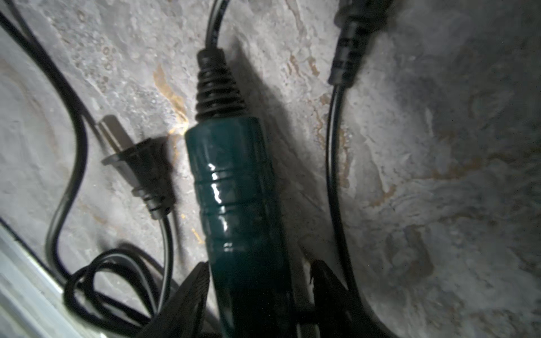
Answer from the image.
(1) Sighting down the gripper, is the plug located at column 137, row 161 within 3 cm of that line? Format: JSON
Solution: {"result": false}
